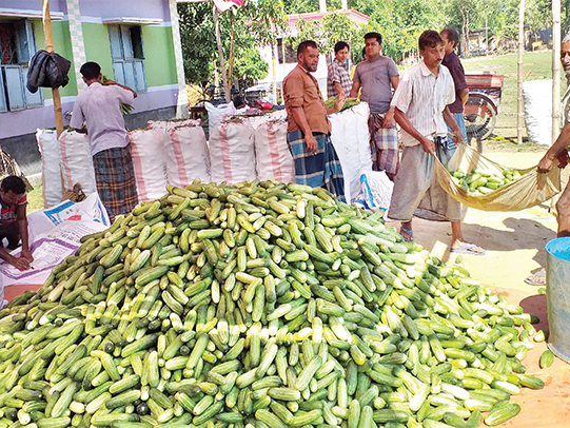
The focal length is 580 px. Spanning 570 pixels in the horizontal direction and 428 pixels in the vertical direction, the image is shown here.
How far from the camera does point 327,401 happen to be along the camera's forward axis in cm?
289

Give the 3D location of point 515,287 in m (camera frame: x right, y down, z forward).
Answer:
(1.90, 0.60, 4.77)

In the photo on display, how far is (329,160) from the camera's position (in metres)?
6.17

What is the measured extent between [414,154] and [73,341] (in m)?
3.40

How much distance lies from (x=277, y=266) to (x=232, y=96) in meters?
12.8

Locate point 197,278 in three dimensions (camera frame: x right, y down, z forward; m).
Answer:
(-0.51, 0.37, 3.37)

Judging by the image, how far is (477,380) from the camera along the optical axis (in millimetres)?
3265

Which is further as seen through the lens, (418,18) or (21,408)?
(418,18)

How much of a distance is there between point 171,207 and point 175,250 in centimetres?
50

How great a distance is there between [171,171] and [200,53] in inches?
463

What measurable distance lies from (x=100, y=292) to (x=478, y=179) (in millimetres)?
4095

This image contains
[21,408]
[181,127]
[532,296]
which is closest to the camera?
[21,408]

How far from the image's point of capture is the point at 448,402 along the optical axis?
10.0 ft

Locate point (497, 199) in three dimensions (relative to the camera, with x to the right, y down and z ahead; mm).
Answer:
(1873, -125, 5099)

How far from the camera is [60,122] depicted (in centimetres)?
677

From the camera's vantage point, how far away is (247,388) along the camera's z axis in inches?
114

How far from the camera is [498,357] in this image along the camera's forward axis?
3458 mm

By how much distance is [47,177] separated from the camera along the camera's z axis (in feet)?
23.8

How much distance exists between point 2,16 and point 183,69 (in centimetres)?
757

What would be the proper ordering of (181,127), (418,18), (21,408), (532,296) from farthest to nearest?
1. (418,18)
2. (181,127)
3. (532,296)
4. (21,408)

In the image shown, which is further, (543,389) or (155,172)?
(155,172)

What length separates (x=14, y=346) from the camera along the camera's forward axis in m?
3.39

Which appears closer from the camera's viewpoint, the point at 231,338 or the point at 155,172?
the point at 231,338
